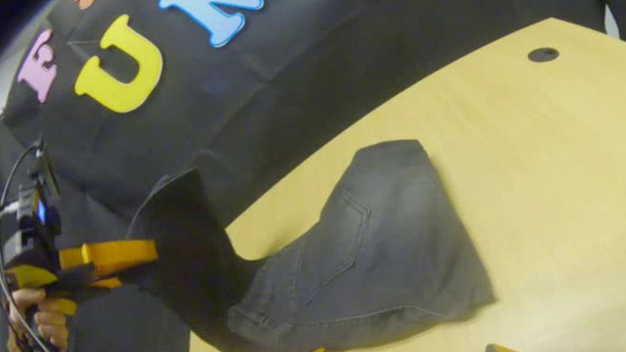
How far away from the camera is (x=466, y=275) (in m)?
0.189

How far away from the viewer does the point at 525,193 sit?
22.0 cm

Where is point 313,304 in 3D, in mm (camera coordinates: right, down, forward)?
(-5, 134, 261)

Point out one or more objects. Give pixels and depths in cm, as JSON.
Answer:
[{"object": "jeans", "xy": [375, 258], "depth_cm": 23.1}]

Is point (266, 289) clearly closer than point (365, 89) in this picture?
Yes

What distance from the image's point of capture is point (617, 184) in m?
0.152

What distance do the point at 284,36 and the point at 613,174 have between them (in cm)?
69.2

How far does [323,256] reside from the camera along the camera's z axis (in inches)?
11.11

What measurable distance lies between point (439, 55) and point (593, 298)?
693mm

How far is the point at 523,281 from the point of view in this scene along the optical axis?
6.79 inches

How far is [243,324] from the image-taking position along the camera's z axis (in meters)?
0.303

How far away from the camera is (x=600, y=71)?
0.230 m

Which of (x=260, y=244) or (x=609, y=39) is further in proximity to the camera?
(x=260, y=244)

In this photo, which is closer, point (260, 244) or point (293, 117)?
point (260, 244)

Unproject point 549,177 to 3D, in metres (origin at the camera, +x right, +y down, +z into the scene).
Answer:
(0.207, -0.007, 0.210)

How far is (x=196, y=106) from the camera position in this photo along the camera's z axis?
0.763 metres

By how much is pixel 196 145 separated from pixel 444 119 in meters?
0.690

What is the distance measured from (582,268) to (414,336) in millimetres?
156
